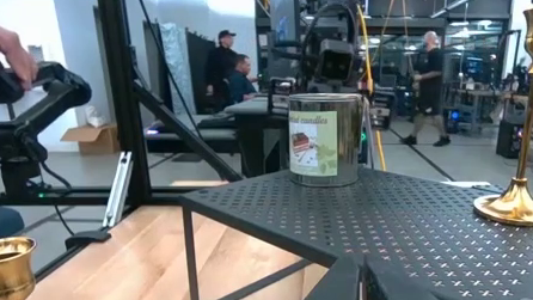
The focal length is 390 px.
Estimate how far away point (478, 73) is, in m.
5.19
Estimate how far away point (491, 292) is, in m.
0.21
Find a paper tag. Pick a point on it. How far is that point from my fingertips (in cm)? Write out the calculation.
Where the fingertips would meet: at (362, 271), depth ≈ 10.9 cm
Paper tag: at (312, 126), depth ≈ 38.9 cm
Ahead = object depth - fingertip depth = 38.9 - 10.9 = 28.0 cm
Right of the fingertips ≈ -2.3 cm
Down from the fingertips ≈ -9.7 cm
Distance = √(ahead² + right² + down²) = √(28.0² + (-2.3)² + (-9.7)²) = 29.7 cm
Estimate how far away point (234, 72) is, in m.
4.66
